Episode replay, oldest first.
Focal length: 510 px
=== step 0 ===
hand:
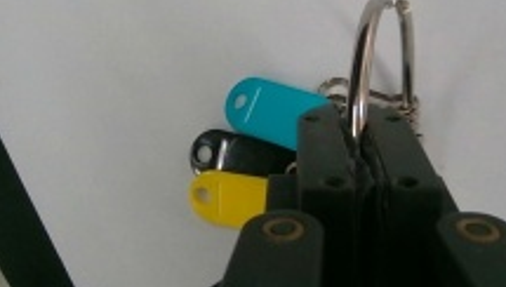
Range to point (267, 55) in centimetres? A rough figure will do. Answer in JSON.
{"answer_cm": 20}
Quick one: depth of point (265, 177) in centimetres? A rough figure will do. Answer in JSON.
{"answer_cm": 20}
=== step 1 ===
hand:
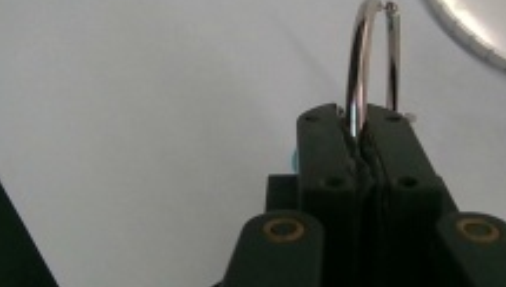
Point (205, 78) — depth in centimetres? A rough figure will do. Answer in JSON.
{"answer_cm": 27}
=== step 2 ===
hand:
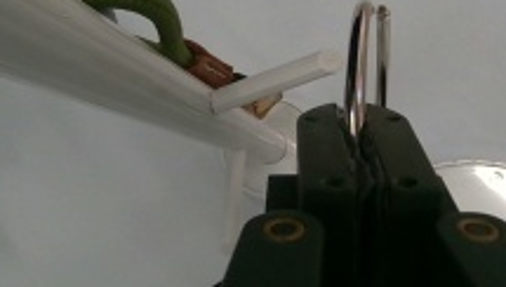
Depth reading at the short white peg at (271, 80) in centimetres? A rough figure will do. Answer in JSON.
{"answer_cm": 15}
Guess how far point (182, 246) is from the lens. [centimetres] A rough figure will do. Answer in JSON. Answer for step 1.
{"answer_cm": 27}
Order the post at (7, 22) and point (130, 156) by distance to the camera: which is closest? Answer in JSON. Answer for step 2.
{"answer": "post at (7, 22)"}
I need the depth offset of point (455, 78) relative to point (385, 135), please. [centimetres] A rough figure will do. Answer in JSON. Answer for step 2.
{"answer_cm": 18}
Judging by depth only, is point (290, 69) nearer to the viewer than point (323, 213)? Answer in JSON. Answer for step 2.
{"answer": false}
